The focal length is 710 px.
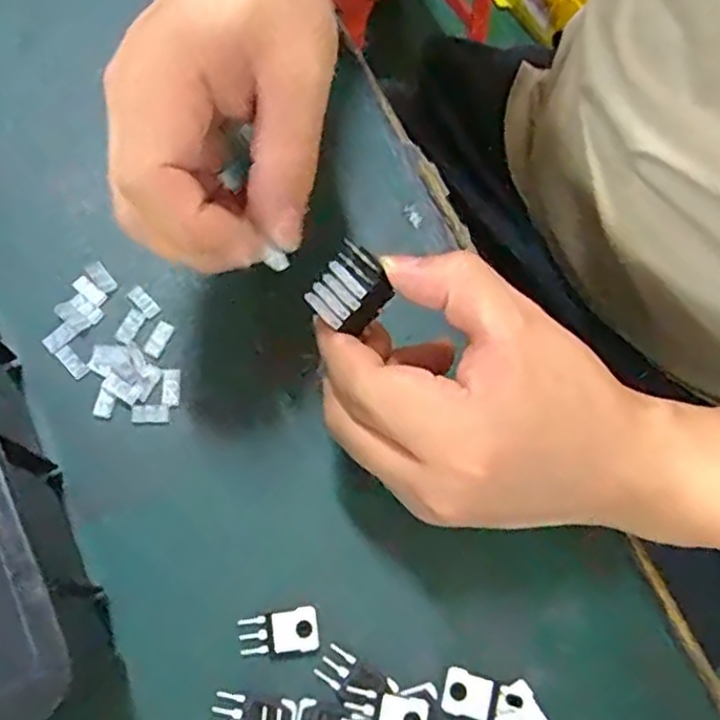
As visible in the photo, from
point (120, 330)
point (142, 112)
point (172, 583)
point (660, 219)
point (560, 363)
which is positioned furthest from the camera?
point (660, 219)

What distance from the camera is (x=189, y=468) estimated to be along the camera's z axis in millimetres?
301

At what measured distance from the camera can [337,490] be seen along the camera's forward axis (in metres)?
0.298

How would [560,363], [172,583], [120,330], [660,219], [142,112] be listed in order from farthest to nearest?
[660,219], [120,330], [172,583], [560,363], [142,112]

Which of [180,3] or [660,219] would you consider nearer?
[180,3]

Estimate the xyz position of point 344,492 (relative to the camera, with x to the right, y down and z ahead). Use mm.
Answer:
(-7, 55, 298)

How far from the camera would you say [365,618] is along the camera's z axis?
0.921ft

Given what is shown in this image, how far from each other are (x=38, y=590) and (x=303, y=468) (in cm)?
12.3

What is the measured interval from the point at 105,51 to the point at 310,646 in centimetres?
129.6

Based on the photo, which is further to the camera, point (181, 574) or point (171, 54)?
point (181, 574)

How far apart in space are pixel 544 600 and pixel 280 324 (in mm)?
159

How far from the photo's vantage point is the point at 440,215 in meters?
0.341

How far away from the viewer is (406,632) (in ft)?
0.919

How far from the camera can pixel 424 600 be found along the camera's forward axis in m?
0.285

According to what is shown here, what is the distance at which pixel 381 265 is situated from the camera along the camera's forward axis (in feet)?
0.841

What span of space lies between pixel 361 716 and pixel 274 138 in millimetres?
211

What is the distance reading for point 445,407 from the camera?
23.2 cm

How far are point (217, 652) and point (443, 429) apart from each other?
13.0cm

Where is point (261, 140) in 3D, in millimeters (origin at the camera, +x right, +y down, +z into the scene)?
(-33, -75, 239)

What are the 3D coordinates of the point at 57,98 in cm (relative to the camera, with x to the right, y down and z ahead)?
(-51.7, -44.7, 118.3)

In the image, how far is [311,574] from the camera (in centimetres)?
28.7

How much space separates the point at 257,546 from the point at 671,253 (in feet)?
0.800

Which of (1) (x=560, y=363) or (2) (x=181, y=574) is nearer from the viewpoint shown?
(1) (x=560, y=363)
